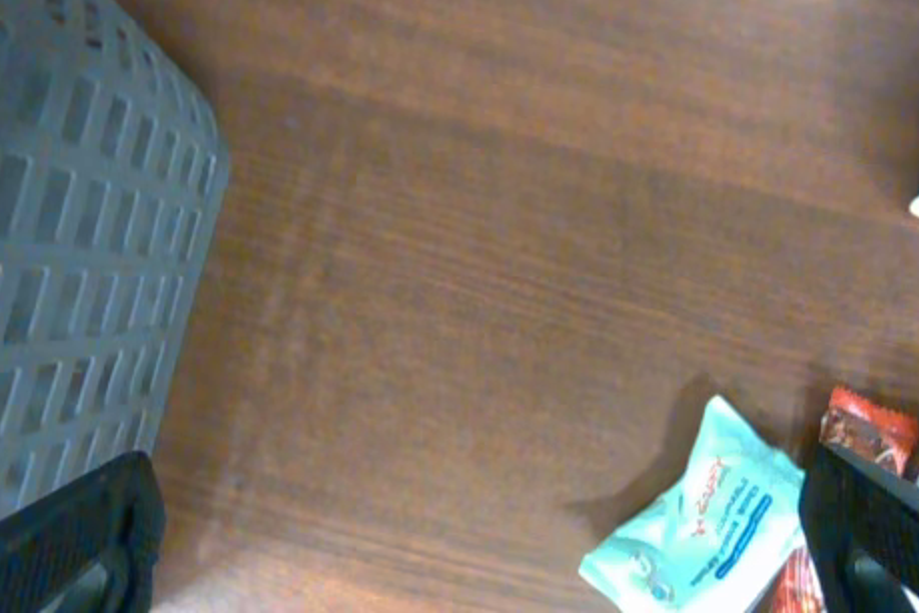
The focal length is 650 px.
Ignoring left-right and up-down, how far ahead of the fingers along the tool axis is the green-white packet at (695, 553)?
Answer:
Something like 16.6 cm.
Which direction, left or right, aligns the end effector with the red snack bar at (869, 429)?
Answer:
Hmm, right.
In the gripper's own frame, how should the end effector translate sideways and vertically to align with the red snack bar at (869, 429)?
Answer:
Aligning the claw with the red snack bar at (869, 429) in the end effector's frame takes 21.0 cm to the right and 16.8 cm down.
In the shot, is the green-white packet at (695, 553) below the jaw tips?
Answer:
Yes.
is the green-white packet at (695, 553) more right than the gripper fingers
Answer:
yes
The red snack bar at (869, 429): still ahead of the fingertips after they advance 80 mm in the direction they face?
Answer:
yes
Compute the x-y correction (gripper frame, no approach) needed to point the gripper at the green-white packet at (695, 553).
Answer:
Shift 11.0 cm to the right and 21.8 cm down.
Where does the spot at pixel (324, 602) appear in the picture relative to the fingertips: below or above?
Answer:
In the picture, the spot at pixel (324, 602) is below the fingertips.
